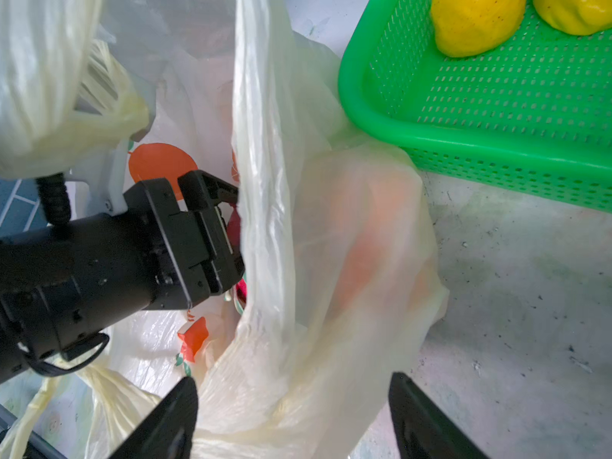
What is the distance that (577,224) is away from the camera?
0.690ft

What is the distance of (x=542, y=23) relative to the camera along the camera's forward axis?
0.26 metres

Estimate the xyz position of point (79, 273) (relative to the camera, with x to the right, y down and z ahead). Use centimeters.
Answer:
(-8.9, 1.6, 9.4)

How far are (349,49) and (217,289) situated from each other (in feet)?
0.65

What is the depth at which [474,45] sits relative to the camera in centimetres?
25.2

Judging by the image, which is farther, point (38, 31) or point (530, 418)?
point (530, 418)

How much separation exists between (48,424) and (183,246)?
440 mm

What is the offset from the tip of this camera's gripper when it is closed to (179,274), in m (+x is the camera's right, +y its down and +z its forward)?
(-0.052, -0.034, 0.025)

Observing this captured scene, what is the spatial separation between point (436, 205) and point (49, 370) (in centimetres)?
28.0

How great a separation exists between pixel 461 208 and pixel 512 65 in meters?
0.14

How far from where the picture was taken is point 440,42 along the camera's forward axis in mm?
266

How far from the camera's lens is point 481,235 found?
0.23m

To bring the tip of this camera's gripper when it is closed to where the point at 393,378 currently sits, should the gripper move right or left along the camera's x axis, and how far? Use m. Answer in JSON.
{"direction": "right", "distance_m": 0.037}

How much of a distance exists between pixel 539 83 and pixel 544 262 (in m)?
0.15

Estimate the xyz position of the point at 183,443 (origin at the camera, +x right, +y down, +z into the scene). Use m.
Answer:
(-0.040, 0.065, 0.078)

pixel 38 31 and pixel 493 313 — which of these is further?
pixel 493 313

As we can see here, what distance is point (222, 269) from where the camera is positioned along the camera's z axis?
0.413 ft

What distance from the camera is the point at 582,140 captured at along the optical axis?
0.22 meters

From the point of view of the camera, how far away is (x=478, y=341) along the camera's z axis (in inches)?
8.07

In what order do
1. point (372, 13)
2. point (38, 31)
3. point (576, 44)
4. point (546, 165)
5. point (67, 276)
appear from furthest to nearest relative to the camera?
point (576, 44)
point (372, 13)
point (546, 165)
point (67, 276)
point (38, 31)

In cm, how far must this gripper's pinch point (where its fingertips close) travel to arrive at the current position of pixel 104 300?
8.3

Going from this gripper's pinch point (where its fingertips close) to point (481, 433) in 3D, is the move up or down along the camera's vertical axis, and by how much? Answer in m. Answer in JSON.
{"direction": "down", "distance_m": 0.082}

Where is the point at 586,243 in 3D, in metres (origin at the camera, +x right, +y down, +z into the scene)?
(0.207, 0.009, 0.205)

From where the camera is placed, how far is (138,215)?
0.12 metres

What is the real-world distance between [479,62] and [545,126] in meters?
0.09

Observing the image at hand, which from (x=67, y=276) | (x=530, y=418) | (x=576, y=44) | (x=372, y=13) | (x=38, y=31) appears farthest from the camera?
(x=576, y=44)

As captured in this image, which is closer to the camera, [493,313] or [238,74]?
[238,74]
